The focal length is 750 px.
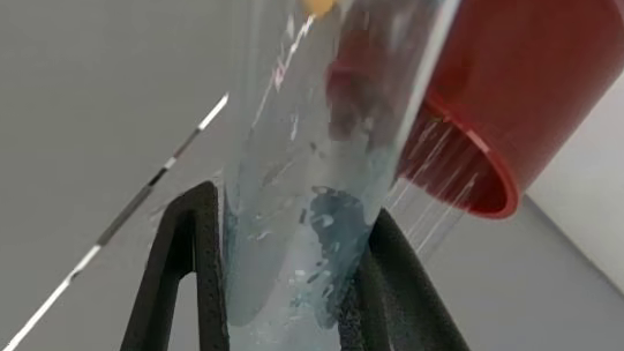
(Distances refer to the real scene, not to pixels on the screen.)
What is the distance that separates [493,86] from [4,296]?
0.30 m

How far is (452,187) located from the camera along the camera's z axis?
0.29 metres

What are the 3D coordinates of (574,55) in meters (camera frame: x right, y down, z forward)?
(0.080, -0.036, 0.247)

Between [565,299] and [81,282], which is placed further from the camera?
[565,299]

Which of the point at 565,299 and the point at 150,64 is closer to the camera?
the point at 150,64

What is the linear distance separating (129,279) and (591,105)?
0.872 feet

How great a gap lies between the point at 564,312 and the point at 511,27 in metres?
0.32

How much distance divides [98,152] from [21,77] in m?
0.06

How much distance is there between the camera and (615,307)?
51.7 cm

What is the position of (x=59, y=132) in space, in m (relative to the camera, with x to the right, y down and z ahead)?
(-0.142, -0.025, 0.407)

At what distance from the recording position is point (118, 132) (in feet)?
1.37

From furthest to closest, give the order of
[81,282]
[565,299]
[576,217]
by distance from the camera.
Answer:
[565,299]
[576,217]
[81,282]

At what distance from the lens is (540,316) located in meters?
0.50

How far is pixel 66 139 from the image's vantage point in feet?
1.34

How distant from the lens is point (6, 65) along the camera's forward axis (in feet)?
1.30

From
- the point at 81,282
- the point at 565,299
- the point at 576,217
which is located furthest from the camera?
the point at 565,299

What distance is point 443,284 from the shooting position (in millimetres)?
479

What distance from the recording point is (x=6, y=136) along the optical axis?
1.305 feet

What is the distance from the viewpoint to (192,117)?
1.414ft

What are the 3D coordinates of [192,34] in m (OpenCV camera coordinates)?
(-0.070, -0.081, 0.430)

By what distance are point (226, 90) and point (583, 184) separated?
0.20m

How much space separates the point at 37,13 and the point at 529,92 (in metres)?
0.28
